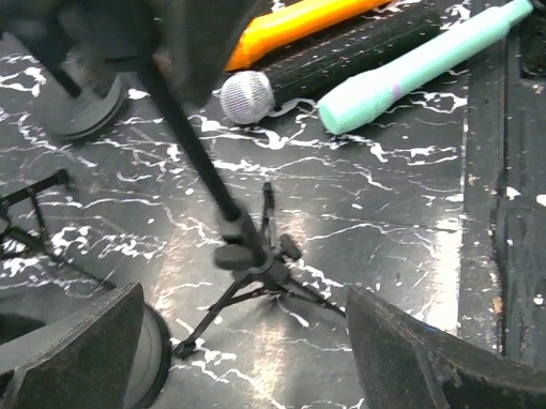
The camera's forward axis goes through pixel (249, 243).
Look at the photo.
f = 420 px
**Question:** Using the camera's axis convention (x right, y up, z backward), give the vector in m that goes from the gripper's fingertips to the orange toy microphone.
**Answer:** (0.073, 0.263, -0.296)

